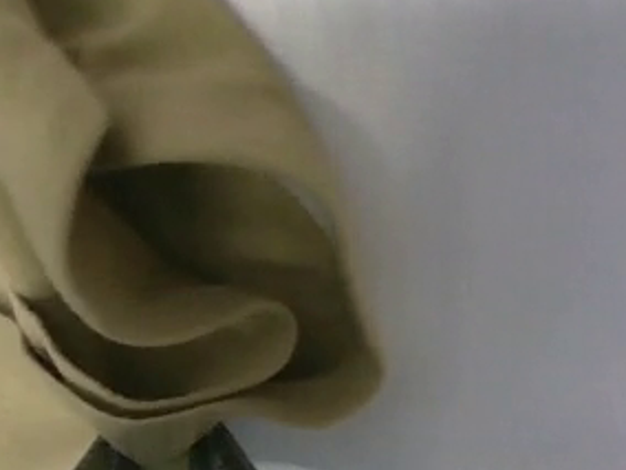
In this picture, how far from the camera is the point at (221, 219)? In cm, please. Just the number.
13.3
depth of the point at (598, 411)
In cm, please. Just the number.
11.9
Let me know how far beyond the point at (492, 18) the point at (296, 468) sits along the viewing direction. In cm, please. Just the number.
4.1
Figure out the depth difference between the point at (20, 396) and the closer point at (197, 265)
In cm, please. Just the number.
2.3
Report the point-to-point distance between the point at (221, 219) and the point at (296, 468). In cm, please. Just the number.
4.3
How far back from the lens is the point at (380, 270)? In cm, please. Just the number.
12.6
